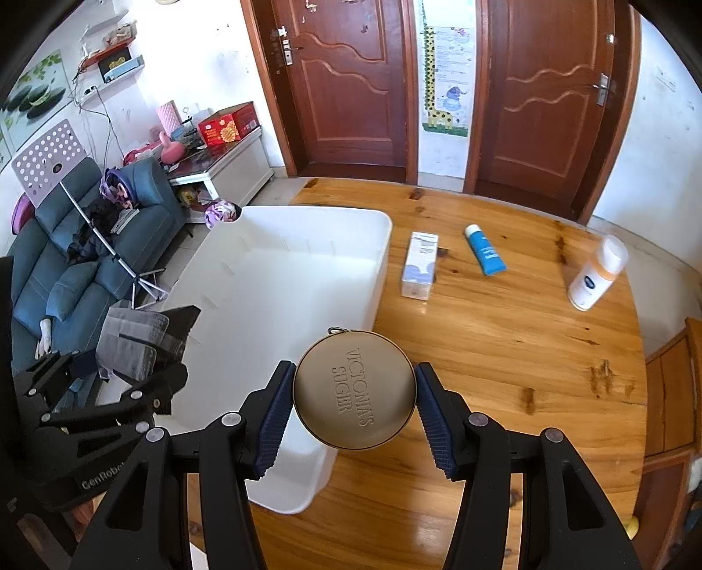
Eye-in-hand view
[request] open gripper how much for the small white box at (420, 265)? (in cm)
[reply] 3.6 cm.
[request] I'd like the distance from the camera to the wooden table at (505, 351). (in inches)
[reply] 10.9 in.
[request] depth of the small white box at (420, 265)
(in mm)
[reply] 314 mm.
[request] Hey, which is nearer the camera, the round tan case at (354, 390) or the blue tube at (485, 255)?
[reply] The round tan case.
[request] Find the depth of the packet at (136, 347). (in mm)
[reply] 123 mm.
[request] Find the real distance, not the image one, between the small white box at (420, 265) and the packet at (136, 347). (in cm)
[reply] 29.3 cm.
